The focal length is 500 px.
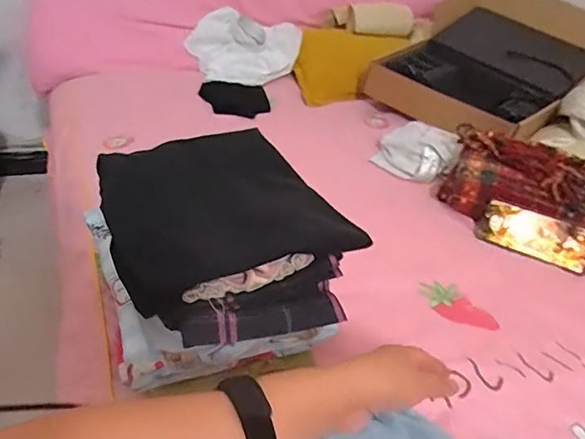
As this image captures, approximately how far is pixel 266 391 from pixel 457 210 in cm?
65.3

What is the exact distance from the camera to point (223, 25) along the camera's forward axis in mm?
1333

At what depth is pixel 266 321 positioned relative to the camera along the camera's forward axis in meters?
0.469

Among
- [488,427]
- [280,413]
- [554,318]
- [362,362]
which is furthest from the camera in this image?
[554,318]

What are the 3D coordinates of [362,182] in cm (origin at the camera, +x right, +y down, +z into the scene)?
(12.3, -6.7, 94.7)

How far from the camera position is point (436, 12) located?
4.560 feet

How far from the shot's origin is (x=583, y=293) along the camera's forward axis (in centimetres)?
78.2

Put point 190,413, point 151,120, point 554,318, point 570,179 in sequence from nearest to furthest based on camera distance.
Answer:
point 190,413 < point 554,318 < point 570,179 < point 151,120

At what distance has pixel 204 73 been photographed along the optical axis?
1.241 metres

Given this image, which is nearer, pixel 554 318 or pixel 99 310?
pixel 99 310

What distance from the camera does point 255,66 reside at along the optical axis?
128.1 centimetres

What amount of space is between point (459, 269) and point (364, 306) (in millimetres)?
209

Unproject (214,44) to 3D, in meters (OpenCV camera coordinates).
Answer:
(-0.215, -0.470, 1.336)

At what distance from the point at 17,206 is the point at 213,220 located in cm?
140.5

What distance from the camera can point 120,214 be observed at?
47.0cm

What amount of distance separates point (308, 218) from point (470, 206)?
1.502 feet

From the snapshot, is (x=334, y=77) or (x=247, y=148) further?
(x=334, y=77)

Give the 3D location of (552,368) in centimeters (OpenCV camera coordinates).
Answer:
(29.2, 17.1, 62.9)

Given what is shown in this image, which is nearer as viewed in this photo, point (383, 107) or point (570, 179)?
point (570, 179)

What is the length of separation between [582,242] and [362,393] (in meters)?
0.599

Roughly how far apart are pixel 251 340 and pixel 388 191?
54.6cm

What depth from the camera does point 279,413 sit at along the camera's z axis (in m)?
0.347

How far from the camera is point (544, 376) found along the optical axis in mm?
612
